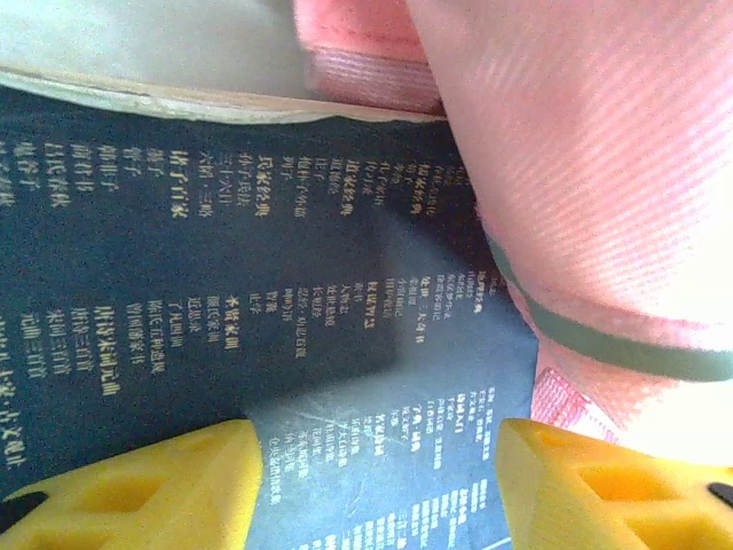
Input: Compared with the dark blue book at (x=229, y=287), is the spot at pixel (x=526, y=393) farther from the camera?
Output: yes
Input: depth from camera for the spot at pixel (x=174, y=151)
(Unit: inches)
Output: 3.0 in
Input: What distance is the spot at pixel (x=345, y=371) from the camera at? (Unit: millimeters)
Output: 100 mm
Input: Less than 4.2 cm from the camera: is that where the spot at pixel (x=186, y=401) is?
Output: no
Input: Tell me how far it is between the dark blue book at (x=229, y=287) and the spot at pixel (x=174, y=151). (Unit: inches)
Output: 1.0 in
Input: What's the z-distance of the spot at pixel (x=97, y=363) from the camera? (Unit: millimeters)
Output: 77 mm
